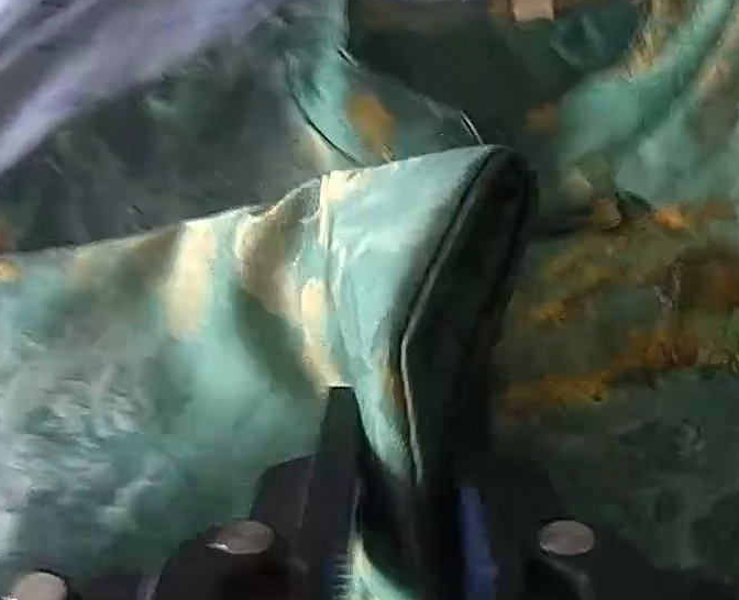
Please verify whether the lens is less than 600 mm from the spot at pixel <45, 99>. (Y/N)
Y
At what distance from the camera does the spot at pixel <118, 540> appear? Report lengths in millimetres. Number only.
145
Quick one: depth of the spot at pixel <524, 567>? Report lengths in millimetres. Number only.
77
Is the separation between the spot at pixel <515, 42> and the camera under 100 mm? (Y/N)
N
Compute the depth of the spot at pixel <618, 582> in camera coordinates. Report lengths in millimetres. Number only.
70
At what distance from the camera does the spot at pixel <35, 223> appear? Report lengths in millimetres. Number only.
231
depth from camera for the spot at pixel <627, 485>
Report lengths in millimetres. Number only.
129
